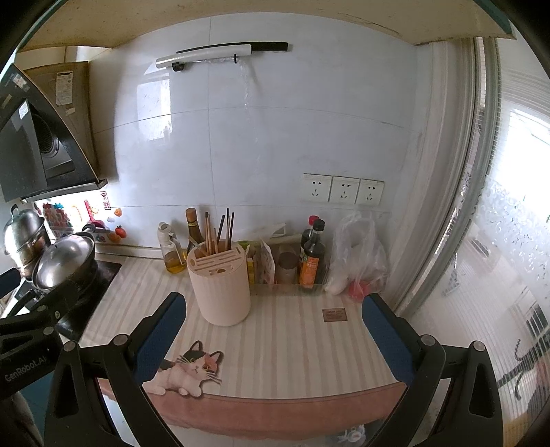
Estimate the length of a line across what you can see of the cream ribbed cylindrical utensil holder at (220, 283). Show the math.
True size: about 13.7 cm
Opposite edges: (192, 288), (248, 281)
Apparent size = sqrt((248 - 192)^2 + (288 - 281)^2) = 56 px
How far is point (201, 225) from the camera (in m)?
0.664
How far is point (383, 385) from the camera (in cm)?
41.8
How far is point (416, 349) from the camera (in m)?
0.063
